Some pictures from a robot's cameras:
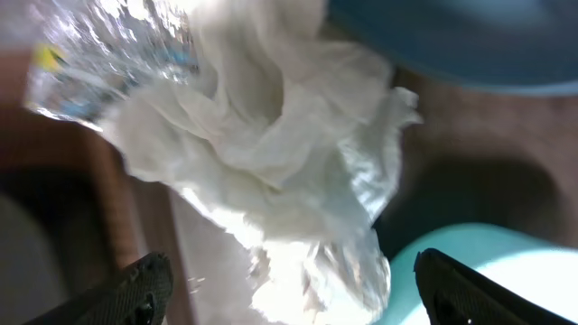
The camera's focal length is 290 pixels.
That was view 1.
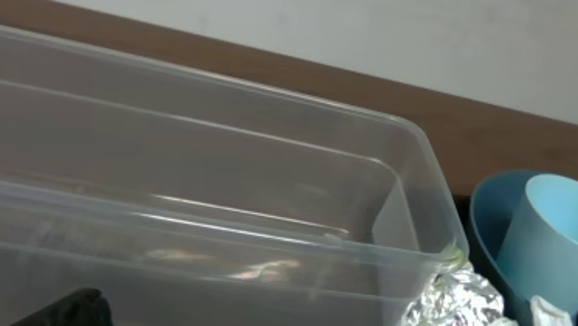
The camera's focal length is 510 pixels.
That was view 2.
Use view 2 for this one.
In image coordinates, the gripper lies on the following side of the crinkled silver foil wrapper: left.
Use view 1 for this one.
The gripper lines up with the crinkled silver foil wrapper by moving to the left.
